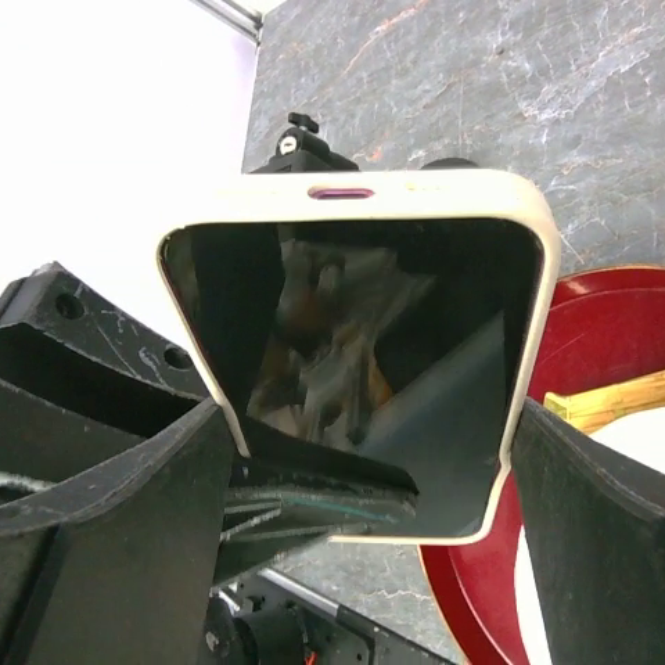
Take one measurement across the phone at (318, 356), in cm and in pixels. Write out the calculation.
Real size ≈ 7.4 cm
Edge pixels: (196, 356), (534, 356)
Size in the image = 534 − 196 = 338 px
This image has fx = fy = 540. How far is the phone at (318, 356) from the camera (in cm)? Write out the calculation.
Depth = focal length × real size / size in the image = 540 × 7.4 / 338 = 11.8 cm
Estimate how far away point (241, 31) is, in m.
0.81
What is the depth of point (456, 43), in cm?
50.1
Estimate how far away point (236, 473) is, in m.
0.15
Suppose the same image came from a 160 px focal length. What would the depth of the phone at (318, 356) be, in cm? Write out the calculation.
Depth = focal length × real size / size in the image = 160 × 7.4 / 338 = 3.5 cm
